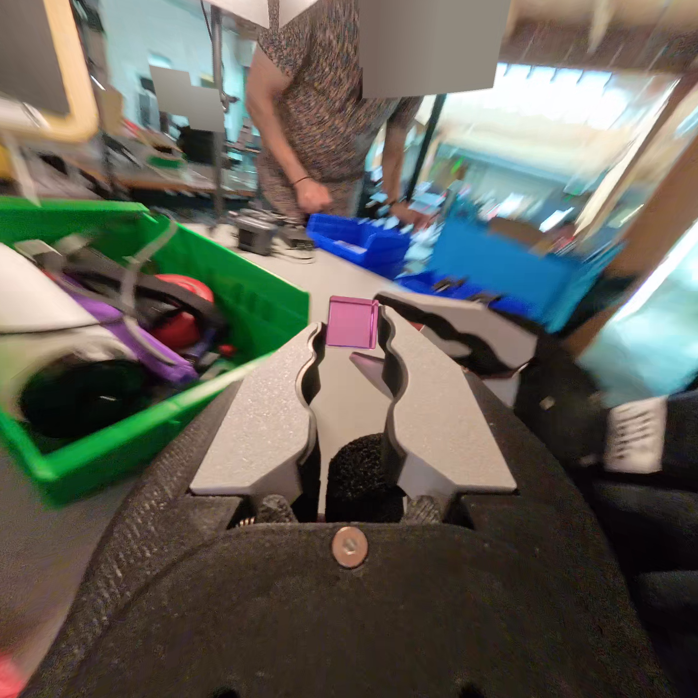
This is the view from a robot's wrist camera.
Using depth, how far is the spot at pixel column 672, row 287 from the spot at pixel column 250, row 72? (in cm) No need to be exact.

roughly 523cm

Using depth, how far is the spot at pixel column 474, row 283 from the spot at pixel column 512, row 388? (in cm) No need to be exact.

roughly 72cm

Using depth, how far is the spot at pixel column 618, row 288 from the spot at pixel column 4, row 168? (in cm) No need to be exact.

roughly 255cm

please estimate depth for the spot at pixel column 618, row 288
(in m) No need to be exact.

Somewhere near 0.99m.

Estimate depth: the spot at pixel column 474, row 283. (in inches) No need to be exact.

I'd estimate 33in.

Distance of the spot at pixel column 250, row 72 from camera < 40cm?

No.

